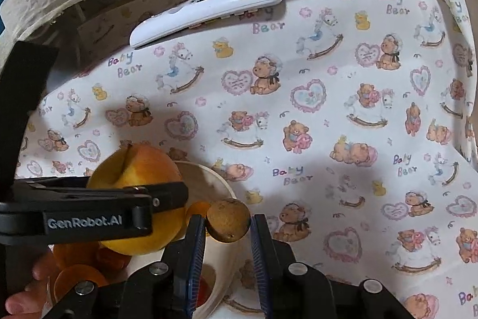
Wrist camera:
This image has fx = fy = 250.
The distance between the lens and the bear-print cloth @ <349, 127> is 22.5 cm.
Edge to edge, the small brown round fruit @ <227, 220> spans 2.0 cm.
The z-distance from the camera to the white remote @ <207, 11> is 17.2 cm.
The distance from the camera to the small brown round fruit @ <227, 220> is 11.3 cm.
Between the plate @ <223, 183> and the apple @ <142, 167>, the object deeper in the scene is the plate.
